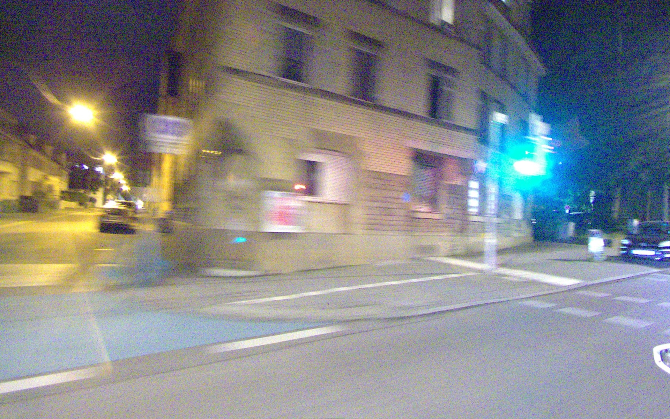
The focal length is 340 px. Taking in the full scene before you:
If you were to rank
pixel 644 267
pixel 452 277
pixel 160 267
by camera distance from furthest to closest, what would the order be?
pixel 644 267 → pixel 160 267 → pixel 452 277

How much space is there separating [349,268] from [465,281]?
3.02m

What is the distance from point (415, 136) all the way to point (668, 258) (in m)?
9.70

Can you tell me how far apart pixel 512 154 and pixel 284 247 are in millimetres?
13128

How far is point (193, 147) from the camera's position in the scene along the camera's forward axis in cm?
1197

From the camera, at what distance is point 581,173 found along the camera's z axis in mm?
19664

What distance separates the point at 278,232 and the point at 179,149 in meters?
3.07

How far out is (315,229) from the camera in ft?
32.6

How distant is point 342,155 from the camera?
10.4 metres

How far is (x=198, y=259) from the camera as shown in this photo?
9903mm

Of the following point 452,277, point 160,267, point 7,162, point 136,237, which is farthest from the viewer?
point 7,162

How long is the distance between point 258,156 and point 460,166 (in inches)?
312

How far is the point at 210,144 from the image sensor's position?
9.22 meters

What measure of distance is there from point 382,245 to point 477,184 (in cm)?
643

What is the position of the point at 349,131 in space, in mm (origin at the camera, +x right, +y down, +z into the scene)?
(354, -2306, 10299)

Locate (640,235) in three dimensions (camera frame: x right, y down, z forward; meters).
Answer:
(10.91, 0.81, 12.35)

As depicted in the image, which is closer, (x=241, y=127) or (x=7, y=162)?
(x=241, y=127)

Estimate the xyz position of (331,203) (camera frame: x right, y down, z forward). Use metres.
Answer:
(-0.17, -0.25, 10.20)

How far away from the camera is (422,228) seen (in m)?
12.4

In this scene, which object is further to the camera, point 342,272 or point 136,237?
point 136,237

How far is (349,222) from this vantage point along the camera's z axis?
34.2 ft

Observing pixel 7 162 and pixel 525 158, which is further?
pixel 7 162

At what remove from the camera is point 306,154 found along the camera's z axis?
32.2 feet
